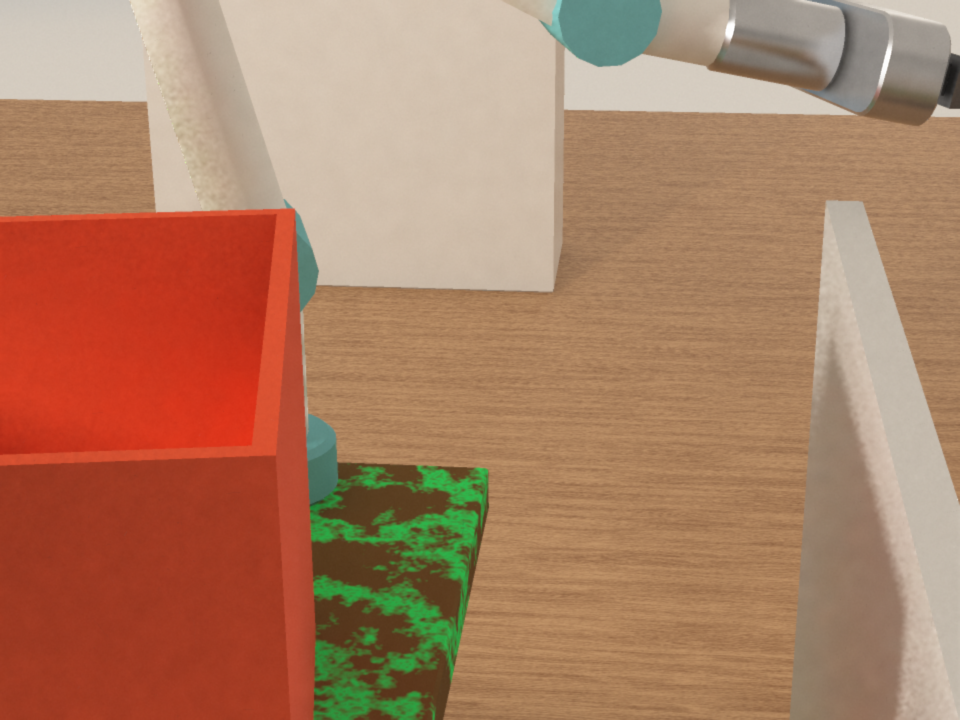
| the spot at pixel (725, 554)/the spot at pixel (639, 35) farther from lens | The spot at pixel (725, 554). |
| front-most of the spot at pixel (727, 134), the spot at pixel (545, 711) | The spot at pixel (545, 711). |
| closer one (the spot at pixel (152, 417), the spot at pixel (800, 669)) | The spot at pixel (152, 417). |
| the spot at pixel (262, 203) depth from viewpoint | 95 centimetres. |
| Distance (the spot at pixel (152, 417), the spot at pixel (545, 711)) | 150 centimetres. |
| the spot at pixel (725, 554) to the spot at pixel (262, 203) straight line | 179 centimetres. |
